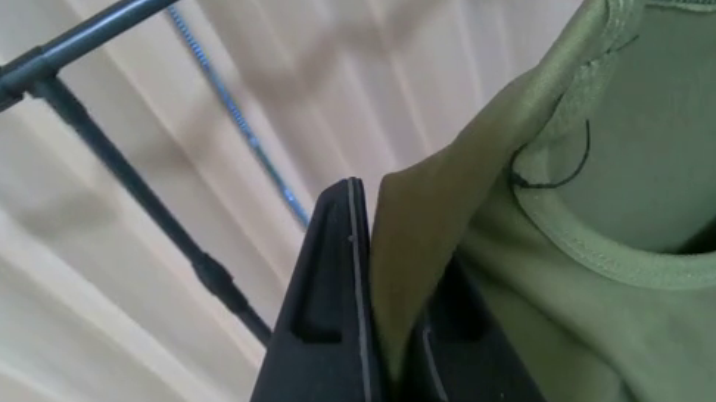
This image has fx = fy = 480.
Does the surface at x=519, y=25 or the surface at x=177, y=34 sit farther from the camera? Return JSON.
Answer:
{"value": "surface at x=519, y=25"}
What is the direct line distance between the surface at x=519, y=25 and the surface at x=177, y=34? (Unit: centimetres) Return JSON.
Answer:
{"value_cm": 57.4}
depth from camera for the surface at x=283, y=220
(Unit: centimetres) Return JSON.
Answer:
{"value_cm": 88.4}
